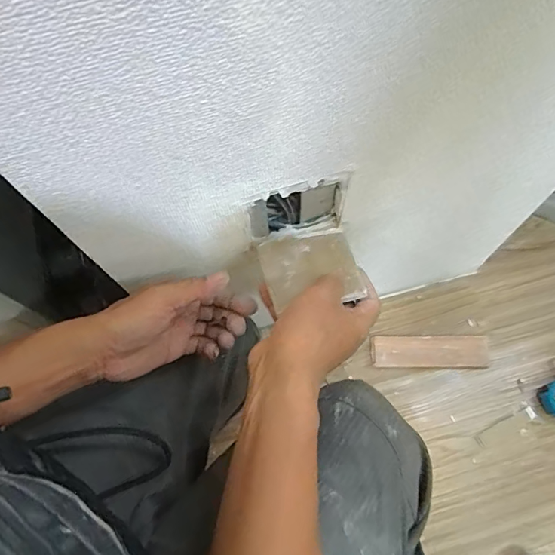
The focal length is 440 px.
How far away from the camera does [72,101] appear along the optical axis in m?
0.24

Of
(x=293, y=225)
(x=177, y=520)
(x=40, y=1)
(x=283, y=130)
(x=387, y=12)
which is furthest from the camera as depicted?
(x=293, y=225)

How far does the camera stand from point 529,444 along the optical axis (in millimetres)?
690

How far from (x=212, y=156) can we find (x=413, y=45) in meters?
0.15

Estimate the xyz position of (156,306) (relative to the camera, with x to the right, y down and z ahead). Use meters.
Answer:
(-0.100, 0.024, 0.369)

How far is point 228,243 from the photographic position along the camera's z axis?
0.44 meters

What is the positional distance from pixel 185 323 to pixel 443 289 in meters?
0.53

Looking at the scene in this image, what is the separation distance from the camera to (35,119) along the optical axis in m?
0.25

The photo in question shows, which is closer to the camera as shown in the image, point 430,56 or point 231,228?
point 430,56

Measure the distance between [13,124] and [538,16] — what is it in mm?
327

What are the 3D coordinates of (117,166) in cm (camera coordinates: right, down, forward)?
(-10.7, -7.4, 29.8)

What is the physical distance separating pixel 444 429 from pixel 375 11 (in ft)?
2.08

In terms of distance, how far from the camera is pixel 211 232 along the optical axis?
1.348 feet

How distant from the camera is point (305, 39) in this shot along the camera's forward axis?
25.1 cm

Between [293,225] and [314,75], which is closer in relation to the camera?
[314,75]

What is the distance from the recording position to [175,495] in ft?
1.33

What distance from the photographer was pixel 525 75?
34.0 cm

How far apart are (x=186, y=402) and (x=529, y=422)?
0.56 meters

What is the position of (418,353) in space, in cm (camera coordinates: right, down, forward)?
(23.4, 12.6, 73.5)

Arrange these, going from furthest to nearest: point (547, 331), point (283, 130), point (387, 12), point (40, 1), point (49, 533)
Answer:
point (547, 331), point (283, 130), point (387, 12), point (49, 533), point (40, 1)

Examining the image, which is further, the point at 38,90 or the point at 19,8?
the point at 38,90

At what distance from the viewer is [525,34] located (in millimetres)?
304
